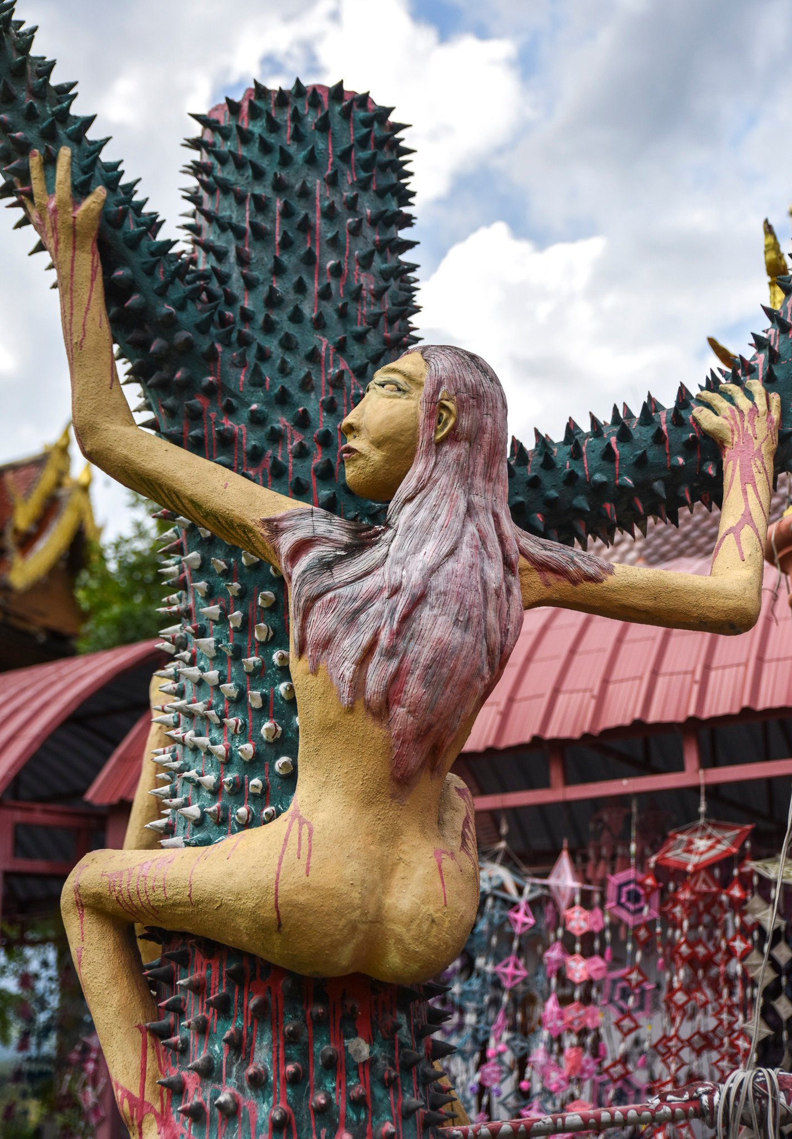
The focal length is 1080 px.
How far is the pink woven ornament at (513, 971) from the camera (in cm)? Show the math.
Edges: (499, 978), (522, 962)
Physical size: about 18.5 cm
Size in pixels = sqrt((522 - 499)^2 + (978 - 962)^2) = 28 px
Depth = focal length * physical size / size in pixels = 1080 * 18.5 / 28 = 713.6 cm
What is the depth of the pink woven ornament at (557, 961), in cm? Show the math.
Edges: (566, 950), (546, 973)
Physical size: about 19.9 cm
Size in pixels = sqrt((566 - 546)^2 + (973 - 950)^2) = 30 px
Depth = focal length * physical size / size in pixels = 1080 * 19.9 / 30 = 716.4 cm
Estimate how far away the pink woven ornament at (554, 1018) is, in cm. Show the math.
Edges: (550, 994), (555, 1038)
Physical size: about 27.5 cm
Size in pixels = sqrt((555 - 550)^2 + (1038 - 994)^2) = 44 px
Depth = focal length * physical size / size in pixels = 1080 * 27.5 / 44 = 675.0 cm
